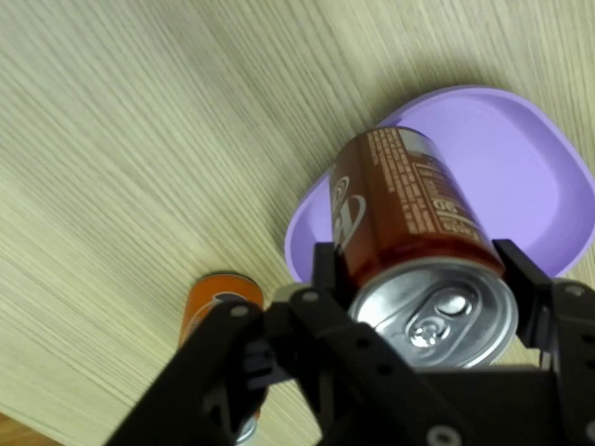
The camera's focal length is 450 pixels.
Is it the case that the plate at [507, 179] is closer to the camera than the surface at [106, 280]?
Yes

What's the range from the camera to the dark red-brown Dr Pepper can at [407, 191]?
Around 15.4 cm

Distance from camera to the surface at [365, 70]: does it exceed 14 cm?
Yes

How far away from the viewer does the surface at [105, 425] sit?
Around 45.1 cm

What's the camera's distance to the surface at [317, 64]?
Around 24.7 cm

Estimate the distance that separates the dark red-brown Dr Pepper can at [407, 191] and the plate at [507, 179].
Around 17.2 cm

